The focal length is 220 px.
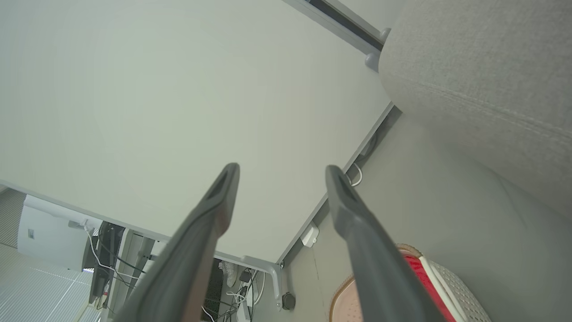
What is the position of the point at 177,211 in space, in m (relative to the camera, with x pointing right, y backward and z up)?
(-0.424, -0.861, -0.210)

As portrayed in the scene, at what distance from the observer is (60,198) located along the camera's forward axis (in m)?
0.790

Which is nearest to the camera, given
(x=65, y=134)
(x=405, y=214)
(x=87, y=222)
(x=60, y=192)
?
(x=405, y=214)

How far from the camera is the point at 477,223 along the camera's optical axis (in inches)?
17.41

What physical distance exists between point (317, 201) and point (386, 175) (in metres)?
0.292

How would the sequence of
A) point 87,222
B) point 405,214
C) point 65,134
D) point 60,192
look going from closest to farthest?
1. point 405,214
2. point 65,134
3. point 60,192
4. point 87,222

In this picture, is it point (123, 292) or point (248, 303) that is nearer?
point (123, 292)

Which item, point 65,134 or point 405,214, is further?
point 65,134

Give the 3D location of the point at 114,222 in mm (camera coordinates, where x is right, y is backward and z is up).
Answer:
(-684, -856, -258)

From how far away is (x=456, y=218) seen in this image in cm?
48.4

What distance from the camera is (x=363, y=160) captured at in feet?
2.856

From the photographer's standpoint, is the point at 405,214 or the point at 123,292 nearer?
the point at 405,214

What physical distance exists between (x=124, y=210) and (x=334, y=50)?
3.136 ft

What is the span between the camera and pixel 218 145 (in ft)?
2.467

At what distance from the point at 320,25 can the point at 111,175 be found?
85.8 cm

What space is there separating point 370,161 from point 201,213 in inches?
32.98

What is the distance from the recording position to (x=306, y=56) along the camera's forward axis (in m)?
0.651

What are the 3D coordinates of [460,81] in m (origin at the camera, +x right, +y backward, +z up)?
(0.182, -0.219, 0.080)

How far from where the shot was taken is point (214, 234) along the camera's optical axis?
0.078 metres

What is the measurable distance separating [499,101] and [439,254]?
443 millimetres

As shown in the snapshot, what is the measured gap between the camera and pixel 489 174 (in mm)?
456

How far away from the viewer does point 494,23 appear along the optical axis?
0.188 meters
